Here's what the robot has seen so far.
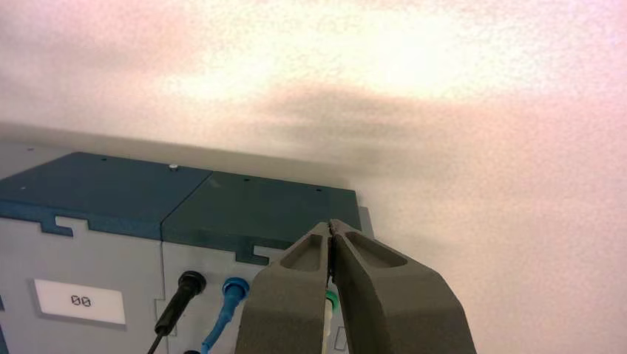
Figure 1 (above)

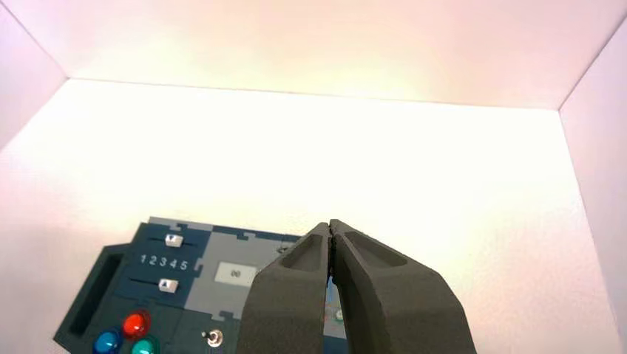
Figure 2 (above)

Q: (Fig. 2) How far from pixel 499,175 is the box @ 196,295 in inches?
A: 19.2 inches.
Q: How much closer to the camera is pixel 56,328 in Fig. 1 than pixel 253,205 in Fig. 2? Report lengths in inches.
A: 13.7 inches.
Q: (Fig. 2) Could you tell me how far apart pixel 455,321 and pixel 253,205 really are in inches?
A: 18.9 inches.
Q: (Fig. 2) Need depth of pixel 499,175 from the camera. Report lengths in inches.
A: 20.1 inches.
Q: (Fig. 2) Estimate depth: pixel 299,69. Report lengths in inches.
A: 24.2 inches.
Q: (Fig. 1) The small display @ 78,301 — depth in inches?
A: 7.0 inches.
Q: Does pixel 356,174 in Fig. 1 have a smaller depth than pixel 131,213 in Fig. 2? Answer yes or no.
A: Yes.
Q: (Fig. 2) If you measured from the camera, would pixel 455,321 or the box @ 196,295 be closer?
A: Pixel 455,321.
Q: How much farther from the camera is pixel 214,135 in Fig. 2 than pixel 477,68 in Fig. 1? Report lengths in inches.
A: 17.2 inches.
